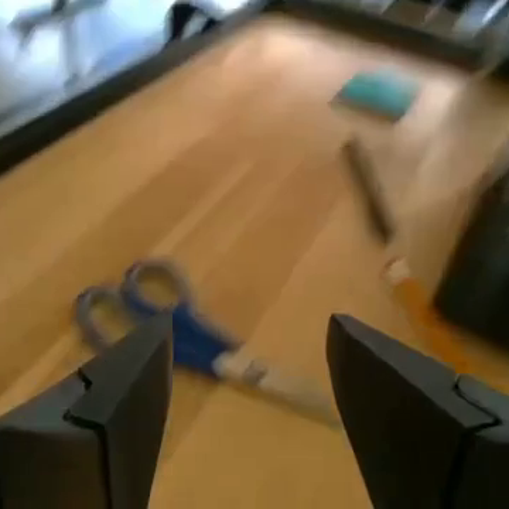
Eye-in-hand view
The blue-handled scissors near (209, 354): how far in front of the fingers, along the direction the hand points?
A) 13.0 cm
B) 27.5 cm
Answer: A)
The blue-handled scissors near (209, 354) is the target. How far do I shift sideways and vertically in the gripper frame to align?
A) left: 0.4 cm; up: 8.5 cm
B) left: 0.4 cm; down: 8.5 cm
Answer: B)
